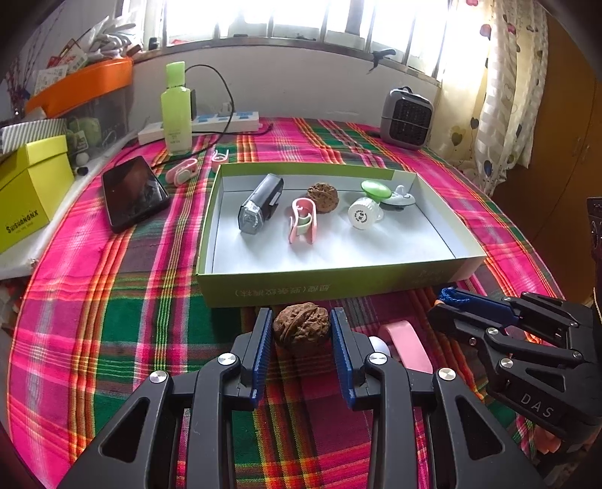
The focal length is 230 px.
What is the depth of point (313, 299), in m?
0.158
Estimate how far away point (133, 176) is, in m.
0.234
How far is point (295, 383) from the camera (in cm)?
12.2
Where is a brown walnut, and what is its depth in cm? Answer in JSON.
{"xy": [301, 326], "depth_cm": 10.5}
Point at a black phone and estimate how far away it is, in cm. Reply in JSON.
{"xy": [134, 192], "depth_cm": 21.4}
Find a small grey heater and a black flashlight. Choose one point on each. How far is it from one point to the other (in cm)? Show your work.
Small grey heater: at (406, 117), depth ≈ 39.6 cm
Black flashlight: at (262, 205), depth ≈ 18.8 cm
Difference in the image plane ≈ 36.6 cm
Depth difference = 39.6 − 18.8 = 20.8 cm
Distance = √(difference in the image plane² + depth difference²) = √(36.6² + 20.8²) = 42.1 cm
